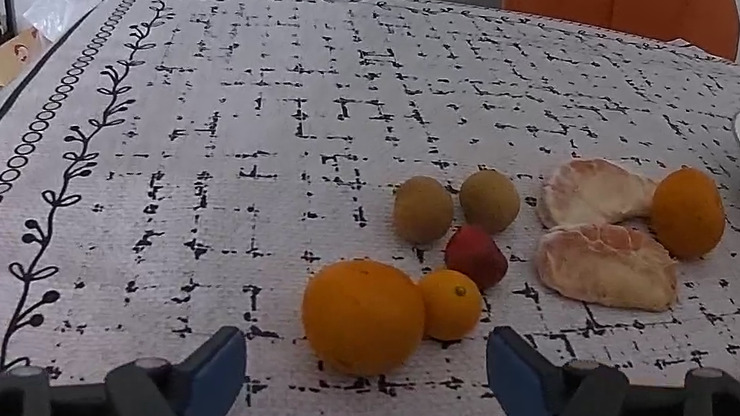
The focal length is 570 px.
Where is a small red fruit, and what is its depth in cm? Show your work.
Position in the image: (476, 257)
Endpoints: (451, 235), (501, 279)
Apparent size = √((501 − 451)² + (279 − 235)²) = 67 px
True size ≈ 2.5 cm
Distance from the camera = focal length × true size ÷ apparent size = 570 × 2.5 ÷ 67 = 21.3 cm
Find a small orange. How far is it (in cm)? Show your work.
Position in the image: (452, 305)
Endpoints: (447, 269), (457, 340)
Apparent size = √((457 − 447)² + (340 − 269)²) = 72 px
True size ≈ 2.5 cm
Distance from the camera = focal length × true size ÷ apparent size = 570 × 2.5 ÷ 72 = 19.8 cm
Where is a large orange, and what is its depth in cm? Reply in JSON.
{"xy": [362, 316], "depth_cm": 16.2}
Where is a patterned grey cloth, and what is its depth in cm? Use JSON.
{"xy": [238, 121], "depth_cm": 28.1}
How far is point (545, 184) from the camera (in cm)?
27.8
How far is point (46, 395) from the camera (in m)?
0.078
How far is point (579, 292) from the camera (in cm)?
21.4
